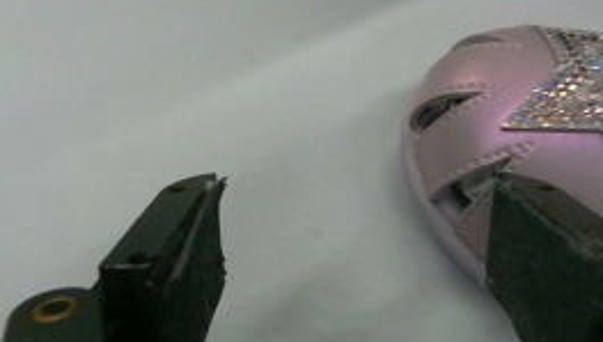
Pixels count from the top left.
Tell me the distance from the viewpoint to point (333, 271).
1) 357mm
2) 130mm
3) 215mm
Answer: 2
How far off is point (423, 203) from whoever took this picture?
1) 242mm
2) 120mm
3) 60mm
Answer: 2
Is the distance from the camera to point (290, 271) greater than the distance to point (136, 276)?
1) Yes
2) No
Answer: 1
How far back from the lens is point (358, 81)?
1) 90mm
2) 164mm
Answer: 2
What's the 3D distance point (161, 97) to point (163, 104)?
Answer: 3mm
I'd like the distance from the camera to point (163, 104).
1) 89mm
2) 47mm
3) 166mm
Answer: 3
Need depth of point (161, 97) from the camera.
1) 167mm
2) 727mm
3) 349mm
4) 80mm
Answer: 1
